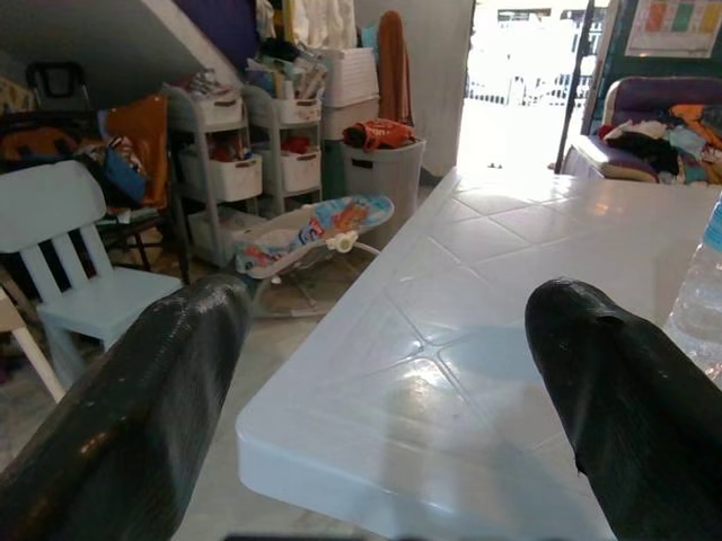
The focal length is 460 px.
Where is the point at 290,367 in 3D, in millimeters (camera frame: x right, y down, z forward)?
(-52, 70, 322)

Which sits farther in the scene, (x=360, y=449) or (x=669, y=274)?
(x=669, y=274)

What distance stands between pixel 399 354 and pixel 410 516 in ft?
0.417

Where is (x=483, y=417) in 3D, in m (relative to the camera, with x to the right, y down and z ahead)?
(0.073, 0.092, 0.284)

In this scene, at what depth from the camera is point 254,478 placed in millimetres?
262

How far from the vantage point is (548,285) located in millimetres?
102

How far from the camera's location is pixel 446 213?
638 mm

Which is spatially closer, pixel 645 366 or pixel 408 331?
pixel 645 366

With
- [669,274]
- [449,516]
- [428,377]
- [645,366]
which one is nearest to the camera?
[645,366]

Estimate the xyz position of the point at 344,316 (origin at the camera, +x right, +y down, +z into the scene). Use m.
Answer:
(-0.017, 0.040, 0.388)

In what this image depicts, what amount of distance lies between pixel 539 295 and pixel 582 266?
1.460 feet

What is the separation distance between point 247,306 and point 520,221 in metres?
0.576

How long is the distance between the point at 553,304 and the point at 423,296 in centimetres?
33.4

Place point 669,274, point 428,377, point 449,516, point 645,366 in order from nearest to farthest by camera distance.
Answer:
point 645,366 < point 449,516 < point 428,377 < point 669,274

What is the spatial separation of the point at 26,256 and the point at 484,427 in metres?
1.307

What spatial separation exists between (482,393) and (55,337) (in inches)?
51.24

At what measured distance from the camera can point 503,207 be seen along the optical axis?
675 mm

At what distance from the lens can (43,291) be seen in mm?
1217

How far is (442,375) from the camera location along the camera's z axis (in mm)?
322

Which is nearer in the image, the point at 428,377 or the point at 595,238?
the point at 428,377

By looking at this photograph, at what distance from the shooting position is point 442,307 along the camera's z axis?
40.9 cm

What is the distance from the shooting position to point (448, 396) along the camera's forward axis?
0.991ft

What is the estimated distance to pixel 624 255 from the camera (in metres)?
0.531
